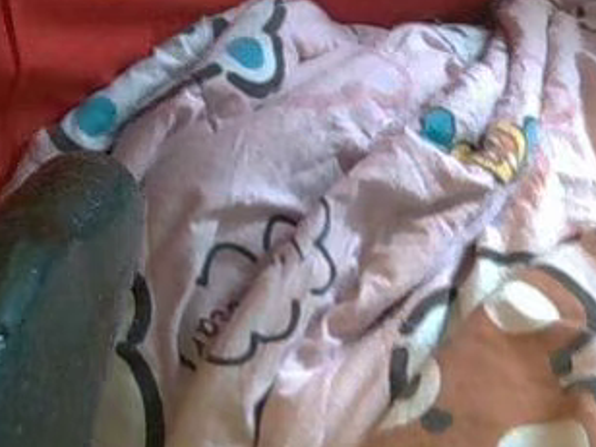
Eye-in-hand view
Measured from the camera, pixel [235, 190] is 0.48 meters away.
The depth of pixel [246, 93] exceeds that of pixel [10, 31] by 0.12 meters.
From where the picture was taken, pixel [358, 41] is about 0.62 meters away.
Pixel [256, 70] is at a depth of 0.52 meters.
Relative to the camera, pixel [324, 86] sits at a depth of 0.53 meters.
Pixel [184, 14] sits 0.52 meters from the camera.
